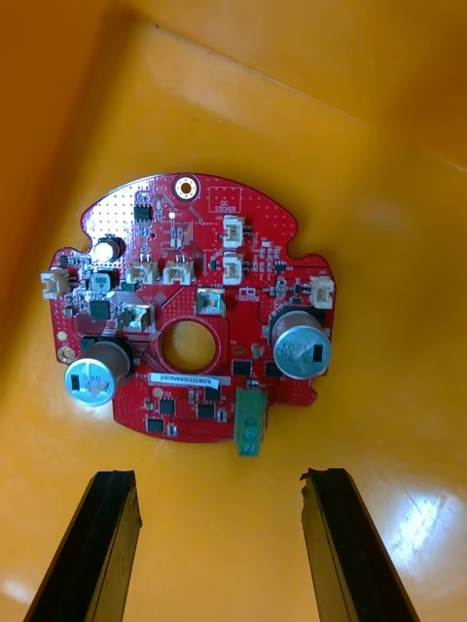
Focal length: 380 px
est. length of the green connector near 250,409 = 2.0 centimetres.
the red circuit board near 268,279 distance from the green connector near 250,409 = 4.1 centimetres.
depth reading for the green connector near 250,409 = 12.0 centimetres.
